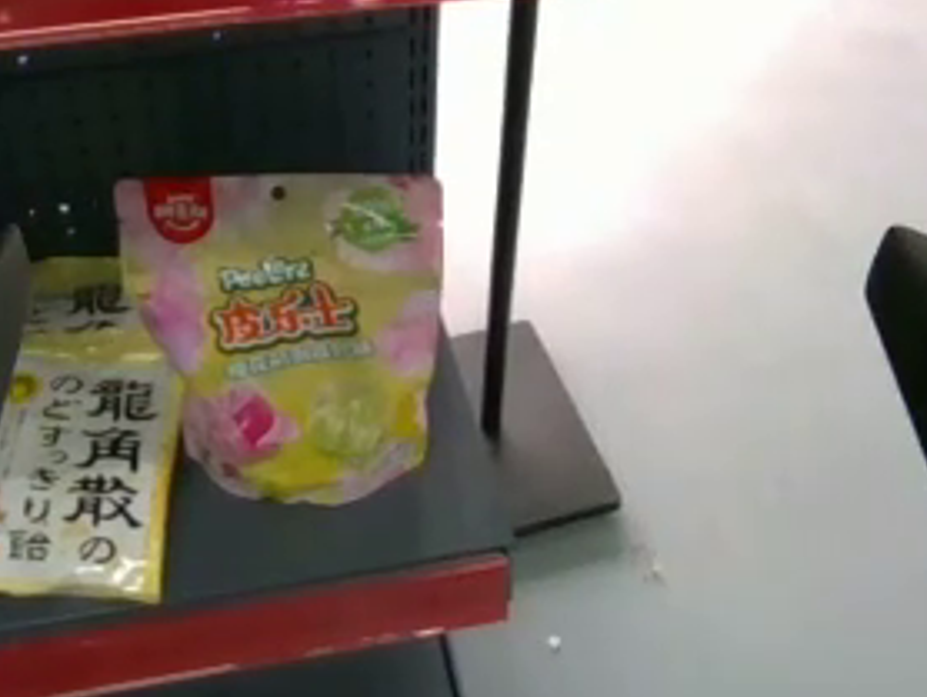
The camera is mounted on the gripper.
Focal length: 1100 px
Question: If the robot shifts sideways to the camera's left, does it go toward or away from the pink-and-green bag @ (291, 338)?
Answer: Toward

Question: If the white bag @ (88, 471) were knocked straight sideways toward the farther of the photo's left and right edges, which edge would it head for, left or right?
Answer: Right

